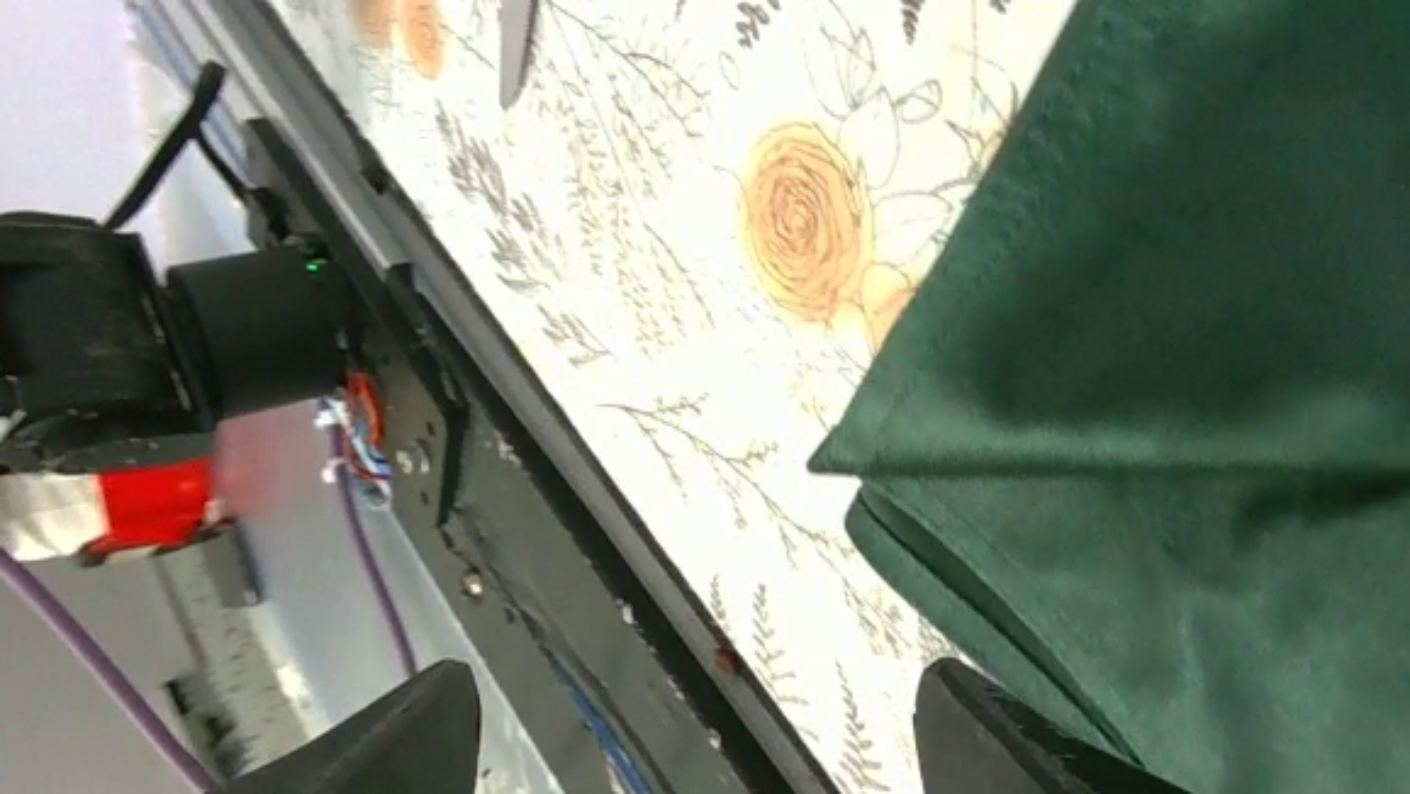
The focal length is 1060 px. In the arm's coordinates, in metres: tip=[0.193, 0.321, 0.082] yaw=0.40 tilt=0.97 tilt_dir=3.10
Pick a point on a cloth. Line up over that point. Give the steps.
Cloth: pixel (1274, 434)
Where the gripper would land: (1022, 531)
Gap right in the picture: about 0.042 m
Gap up in the picture: about 0.034 m
Picture right, in the arm's axes = (cos(yaw), sin(yaw)) = (cos(0.40), sin(0.40)) = (0.921, 0.389)
Picture up, in the arm's axes = (-sin(yaw), cos(yaw)) = (-0.389, 0.921)
Move = gap right * picture right + gap up * picture up = 0.042 * (0.921, 0.389) + 0.034 * (-0.389, 0.921) = (0.025, 0.048) m
New position = tip + move = (0.193, 0.321) + (0.025, 0.048) = (0.218, 0.369) m
Length of the move = sqrt(0.025^2 + 0.048^2) = 0.054 m
Lined up to begin with (within 0.02 m)? 0.054 >= 0.02, so no
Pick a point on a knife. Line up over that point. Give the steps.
Knife: pixel (515, 20)
Where the gripper would land: (1022, 531)
Gap right in the picture: about -0.180 m
Gap up in the picture: about 0.076 m
Picture right, in the arm's axes = (cos(yaw), sin(yaw)) = (cos(0.40), sin(0.40)) = (0.921, 0.389)
Picture up, in the arm's axes = (-sin(yaw), cos(yaw)) = (-0.389, 0.921)
Move = gap right * picture right + gap up * picture up = -0.180 * (0.921, 0.389) + 0.076 * (-0.389, 0.921) = (-0.195, 0.000) m
New position = tip + move = (0.193, 0.321) + (-0.195, 0.000) = (-0.002, 0.321) m
Length of the move = sqrt((-0.195)^2 + 0.000^2) = 0.195 m
Lined up to begin with (within 0.02 m)? 0.195 >= 0.02, so no
